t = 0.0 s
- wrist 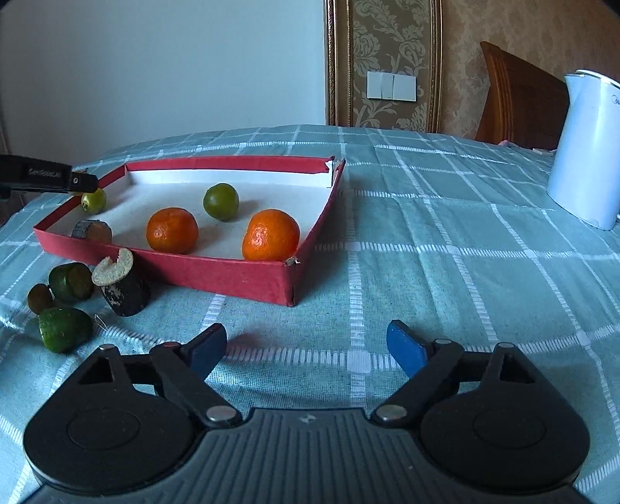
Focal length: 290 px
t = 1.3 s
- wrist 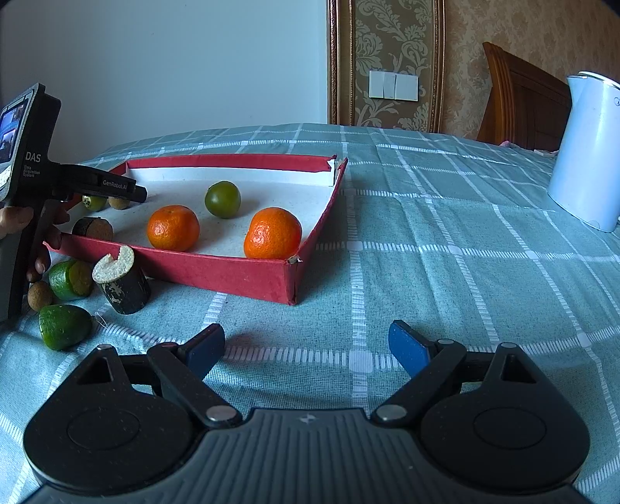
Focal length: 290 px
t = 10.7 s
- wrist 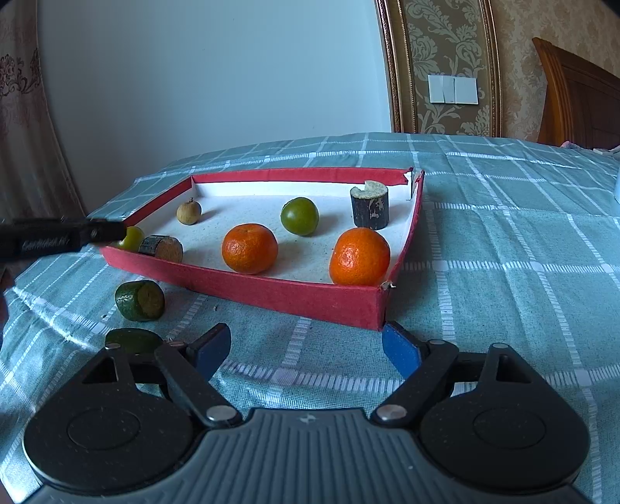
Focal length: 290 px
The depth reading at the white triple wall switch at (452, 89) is 69.0 cm.
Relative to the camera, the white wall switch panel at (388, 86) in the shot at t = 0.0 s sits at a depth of 76.8 cm.
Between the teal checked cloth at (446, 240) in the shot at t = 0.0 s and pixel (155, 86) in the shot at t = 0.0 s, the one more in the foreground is the teal checked cloth at (446, 240) in the shot at t = 0.0 s.
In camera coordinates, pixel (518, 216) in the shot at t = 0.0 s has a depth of 27.9 cm.
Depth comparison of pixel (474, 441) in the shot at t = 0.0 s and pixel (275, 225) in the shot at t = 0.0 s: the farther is pixel (275, 225) in the shot at t = 0.0 s.
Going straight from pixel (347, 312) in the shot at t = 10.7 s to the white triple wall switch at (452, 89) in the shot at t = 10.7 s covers 86.6 cm.
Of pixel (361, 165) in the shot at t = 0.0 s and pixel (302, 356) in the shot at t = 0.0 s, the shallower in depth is pixel (302, 356) in the shot at t = 0.0 s.
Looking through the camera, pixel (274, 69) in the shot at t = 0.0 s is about 75.5 cm away.
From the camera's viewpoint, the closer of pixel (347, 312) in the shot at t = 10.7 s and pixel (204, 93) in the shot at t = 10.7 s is pixel (347, 312) in the shot at t = 10.7 s.
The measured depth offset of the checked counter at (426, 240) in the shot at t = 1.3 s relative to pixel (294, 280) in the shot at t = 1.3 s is 6.4 cm.
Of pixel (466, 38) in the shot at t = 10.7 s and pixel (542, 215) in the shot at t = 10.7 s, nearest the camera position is pixel (542, 215) in the shot at t = 10.7 s.
